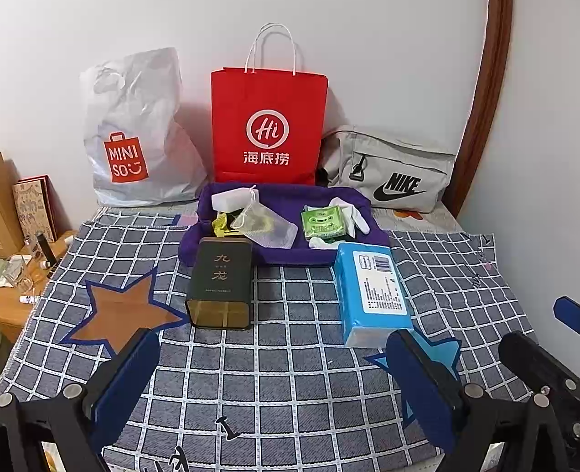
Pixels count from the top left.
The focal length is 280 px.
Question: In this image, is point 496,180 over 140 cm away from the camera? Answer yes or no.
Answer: no

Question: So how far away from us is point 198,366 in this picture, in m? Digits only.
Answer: 0.301

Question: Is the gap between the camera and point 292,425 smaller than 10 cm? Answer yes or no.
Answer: no

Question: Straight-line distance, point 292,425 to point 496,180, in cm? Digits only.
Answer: 78.9

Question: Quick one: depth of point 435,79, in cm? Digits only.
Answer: 59.9

